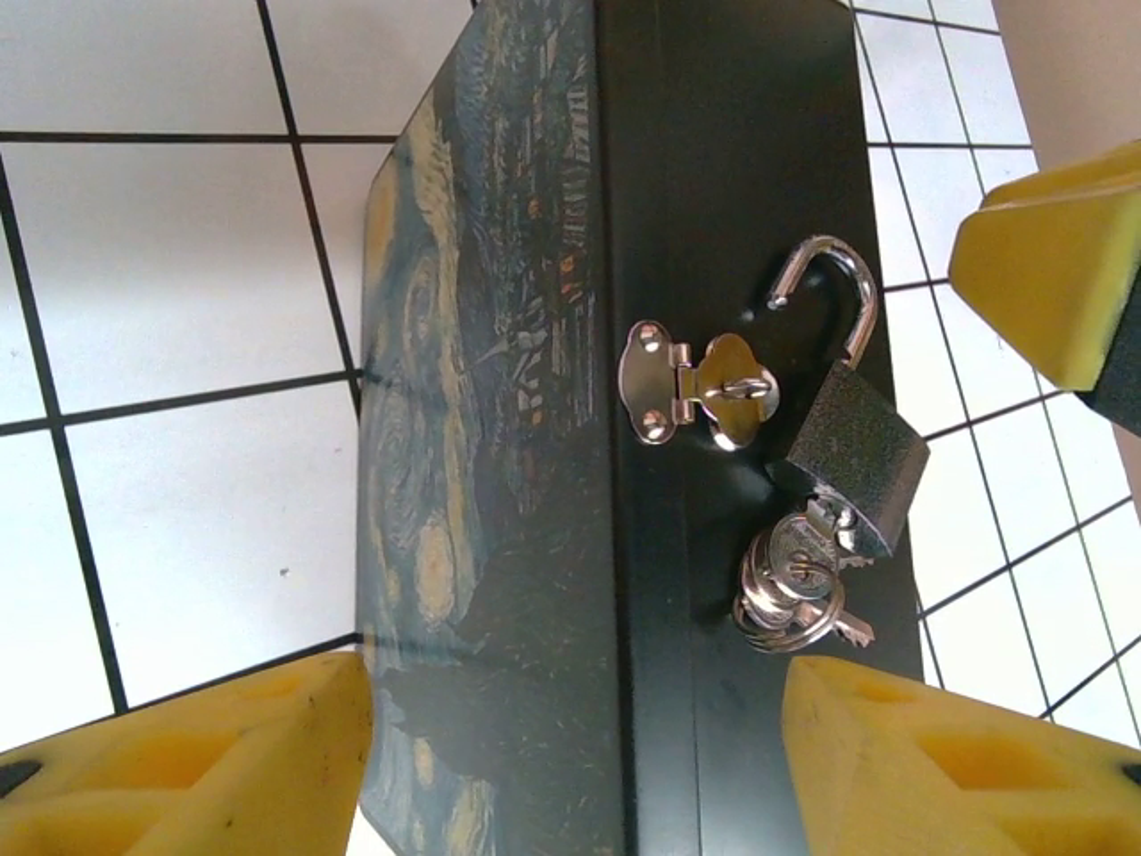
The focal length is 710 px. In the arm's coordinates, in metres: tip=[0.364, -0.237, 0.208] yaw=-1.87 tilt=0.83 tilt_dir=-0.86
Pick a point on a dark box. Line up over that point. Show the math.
Dark box: at (537, 448)
Going straight down, the gripper lands at: (307, 624)
Gap right in the picture ≈ 0.016 m
Gap up in the picture ≈ 0.042 m
Picture right, in the arm's axes = (cos(yaw), sin(yaw)) = (cos(-1.87), sin(-1.87)) = (-0.295, -0.956)
Picture up, in the arm's axes = (-sin(yaw), cos(yaw)) = (0.956, -0.295)
Move = gap right * picture right + gap up * picture up = 0.016 * (-0.295, -0.956) + 0.042 * (0.956, -0.295) = (0.035, -0.028) m
New position = tip + move = (0.364, -0.237) + (0.035, -0.028) = (0.399, -0.265) m
Distance to move = sqrt(0.035^2 + (-0.028)^2) = 0.045 m
Lined up before the move (within 0.02 m)? 0.045 >= 0.02, so no
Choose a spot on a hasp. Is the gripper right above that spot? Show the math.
Hasp: at (696, 382)
Going straight down, the gripper lands at: (307, 624)
Gap right in the picture ≈ 0.034 m
Gap up in the picture ≈ 0.051 m
Picture right, in the arm's axes = (cos(yaw), sin(yaw)) = (cos(-1.87), sin(-1.87)) = (-0.295, -0.956)
Picture up, in the arm's axes = (-sin(yaw), cos(yaw)) = (0.956, -0.295)
Move = gap right * picture right + gap up * picture up = 0.034 * (-0.295, -0.956) + 0.051 * (0.956, -0.295) = (0.039, -0.048) m
New position = tip + move = (0.364, -0.237) + (0.039, -0.048) = (0.403, -0.285) m
Distance to move = sqrt(0.039^2 + (-0.048)^2) = 0.062 m
Lined up (within 0.02 m)? 0.062 >= 0.02, so no
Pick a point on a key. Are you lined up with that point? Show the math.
Key: at (803, 591)
Going straight down, the gripper lands at: (307, 624)
Gap right in the picture ≈ 0.055 m
Gap up in the picture ≈ 0.013 m
Picture right, in the arm's axes = (cos(yaw), sin(yaw)) = (cos(-1.87), sin(-1.87)) = (-0.295, -0.956)
Picture up, in the arm's axes = (-sin(yaw), cos(yaw)) = (0.956, -0.295)
Move = gap right * picture right + gap up * picture up = 0.055 * (-0.295, -0.956) + 0.013 * (0.956, -0.295) = (-0.004, -0.056) m
New position = tip + move = (0.364, -0.237) + (-0.004, -0.056) = (0.360, -0.293) m
Distance to move = sqrt((-0.004)^2 + (-0.056)^2) = 0.056 m
Lined up (within 0.02 m)? 0.056 >= 0.02, so no
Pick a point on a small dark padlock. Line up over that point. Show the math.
Small dark padlock: at (860, 455)
Going straight down, the gripper lands at: (307, 624)
Gap right in the picture ≈ 0.067 m
Gap up in the picture ≈ 0.038 m
Picture right, in the arm's axes = (cos(yaw), sin(yaw)) = (cos(-1.87), sin(-1.87)) = (-0.295, -0.956)
Picture up, in the arm's axes = (-sin(yaw), cos(yaw)) = (0.956, -0.295)
Move = gap right * picture right + gap up * picture up = 0.067 * (-0.295, -0.956) + 0.038 * (0.956, -0.295) = (0.017, -0.075) m
New position = tip + move = (0.364, -0.237) + (0.017, -0.075) = (0.381, -0.312) m
Distance to move = sqrt(0.017^2 + (-0.075)^2) = 0.077 m
Lined up before the move (within 0.02 m)? 0.077 >= 0.02, so no
